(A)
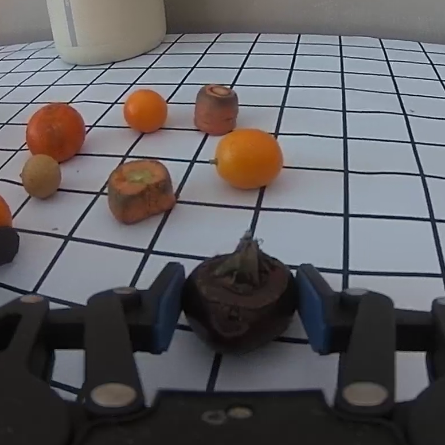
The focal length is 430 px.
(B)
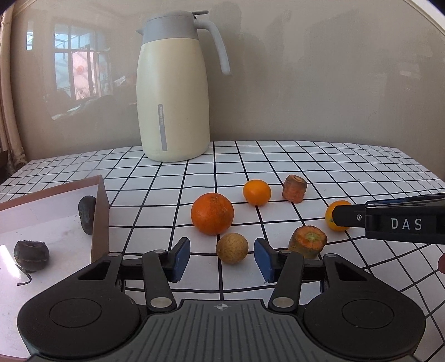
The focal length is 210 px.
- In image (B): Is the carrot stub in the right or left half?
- right
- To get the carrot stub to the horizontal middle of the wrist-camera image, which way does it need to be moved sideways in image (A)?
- right
